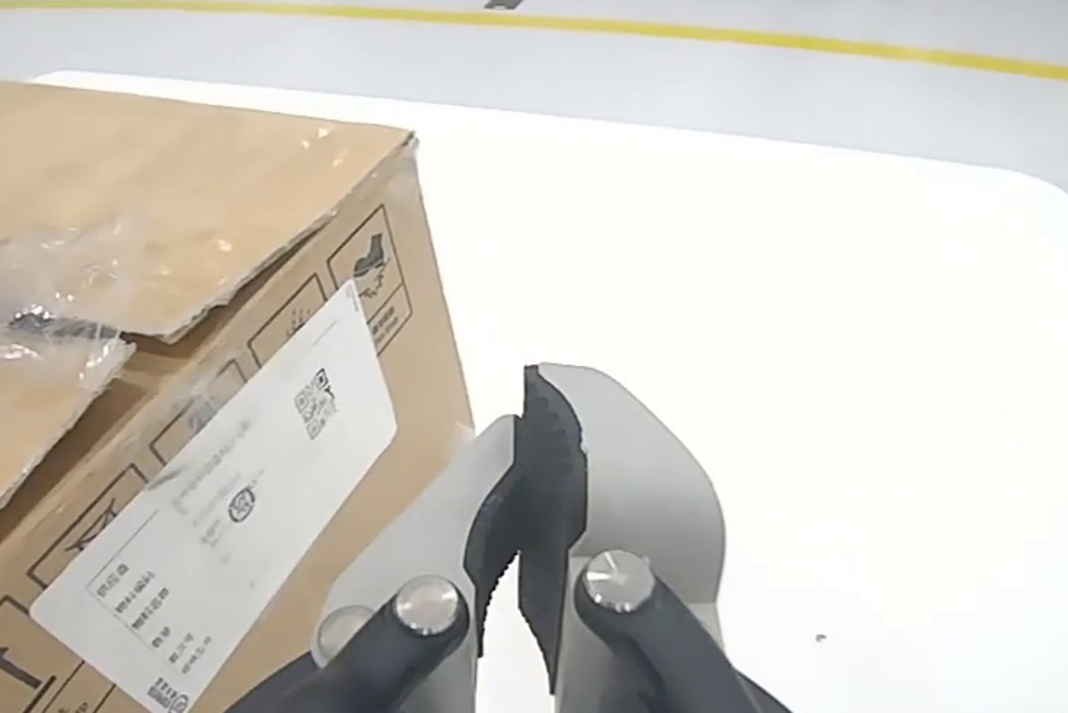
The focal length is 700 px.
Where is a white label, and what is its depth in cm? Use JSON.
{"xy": [159, 599], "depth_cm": 18.2}
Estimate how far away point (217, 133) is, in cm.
23.9
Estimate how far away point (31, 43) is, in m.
2.46
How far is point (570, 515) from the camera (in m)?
0.11
